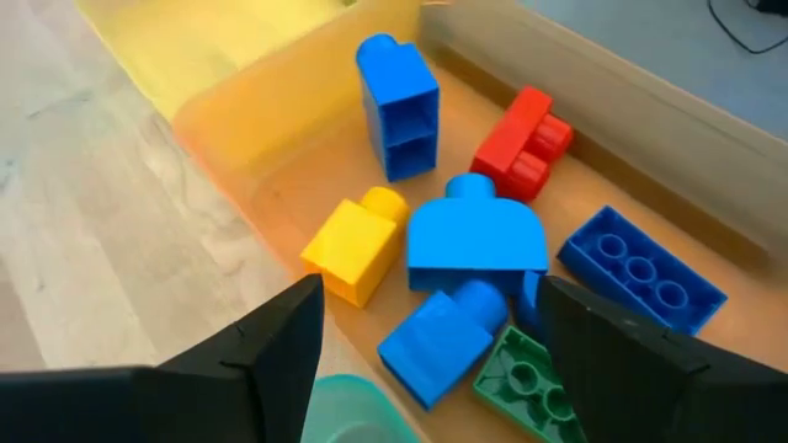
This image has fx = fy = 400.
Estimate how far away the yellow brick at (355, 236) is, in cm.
20.0
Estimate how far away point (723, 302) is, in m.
0.17
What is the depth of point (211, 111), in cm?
20.5
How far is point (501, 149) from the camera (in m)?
0.21
